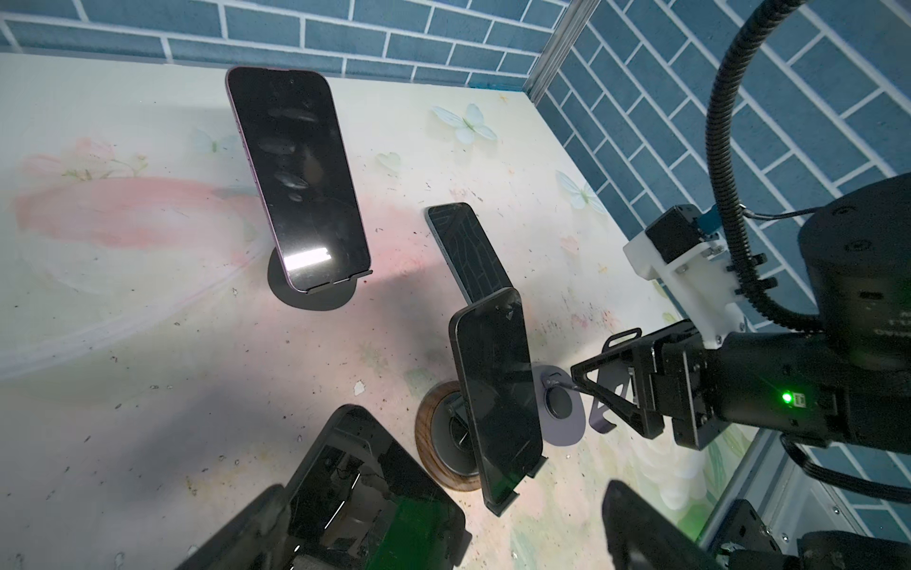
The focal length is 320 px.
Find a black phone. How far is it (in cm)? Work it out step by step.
Location: (488, 339)
Edge pixels: (482, 299), (513, 499)
Apparent size = sqrt((513 - 482)^2 + (499 - 299)^2) = 202 px
True size ≈ 15.3 cm
Depth = focal length * true size / apparent size = 320 * 15.3 / 202 = 24.2 cm
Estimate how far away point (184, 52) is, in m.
0.389
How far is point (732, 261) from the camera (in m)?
0.177
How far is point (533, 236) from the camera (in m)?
0.482
